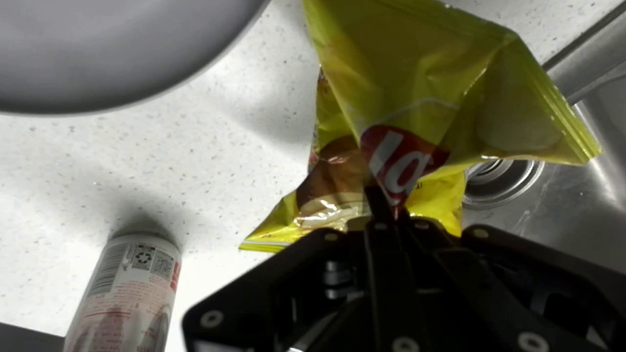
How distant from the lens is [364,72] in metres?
0.14

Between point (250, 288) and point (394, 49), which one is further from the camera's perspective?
point (394, 49)

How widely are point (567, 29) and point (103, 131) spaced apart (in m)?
0.28

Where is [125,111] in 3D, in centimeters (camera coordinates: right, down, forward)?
(-10.9, -3.4, 20.4)

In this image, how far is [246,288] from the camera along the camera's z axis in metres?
0.10

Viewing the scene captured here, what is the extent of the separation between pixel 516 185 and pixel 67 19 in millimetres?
509

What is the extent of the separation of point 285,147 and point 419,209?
0.11 metres

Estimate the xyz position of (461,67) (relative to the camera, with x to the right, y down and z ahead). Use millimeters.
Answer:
(56, -40, 137)

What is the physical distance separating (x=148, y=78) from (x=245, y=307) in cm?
14.0

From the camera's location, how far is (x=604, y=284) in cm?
9.4

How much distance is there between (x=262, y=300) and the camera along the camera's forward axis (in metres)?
0.09

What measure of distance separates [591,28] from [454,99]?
0.14 m

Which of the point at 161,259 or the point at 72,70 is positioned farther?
the point at 161,259

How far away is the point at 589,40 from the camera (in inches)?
8.44

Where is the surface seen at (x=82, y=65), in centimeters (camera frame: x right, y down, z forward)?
(-11.7, -5.3, 17.8)

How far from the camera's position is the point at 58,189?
0.757ft

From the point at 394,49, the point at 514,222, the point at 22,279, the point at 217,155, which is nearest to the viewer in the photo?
the point at 394,49

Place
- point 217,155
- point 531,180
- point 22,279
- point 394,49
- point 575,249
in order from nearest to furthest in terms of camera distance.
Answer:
1. point 394,49
2. point 217,155
3. point 22,279
4. point 531,180
5. point 575,249

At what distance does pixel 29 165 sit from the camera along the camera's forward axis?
0.22 meters

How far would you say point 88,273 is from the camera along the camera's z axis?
284 millimetres

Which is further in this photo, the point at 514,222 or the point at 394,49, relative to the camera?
the point at 514,222

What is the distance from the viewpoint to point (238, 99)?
209mm

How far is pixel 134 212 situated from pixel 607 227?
63.6 cm
